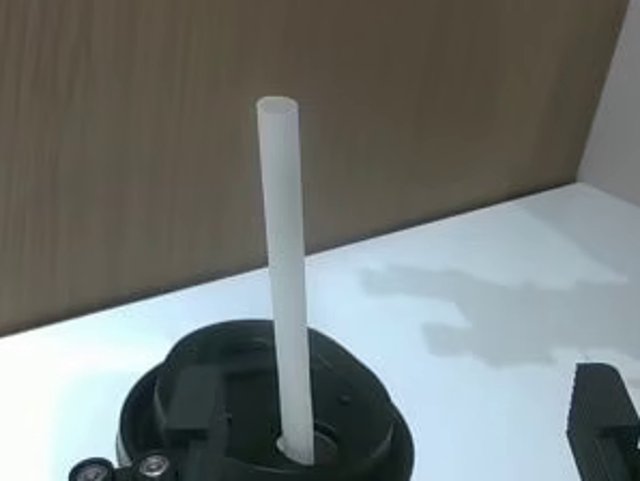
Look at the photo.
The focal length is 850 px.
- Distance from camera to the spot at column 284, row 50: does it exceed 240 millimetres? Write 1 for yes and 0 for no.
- 1
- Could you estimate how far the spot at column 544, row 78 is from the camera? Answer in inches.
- The depth is 29 inches.
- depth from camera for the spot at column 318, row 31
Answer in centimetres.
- That's 51 centimetres.
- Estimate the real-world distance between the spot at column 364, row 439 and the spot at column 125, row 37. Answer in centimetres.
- 26 centimetres or so.
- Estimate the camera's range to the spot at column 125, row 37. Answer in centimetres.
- 42 centimetres, roughly.
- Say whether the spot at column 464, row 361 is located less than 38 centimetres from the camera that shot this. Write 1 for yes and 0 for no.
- 0
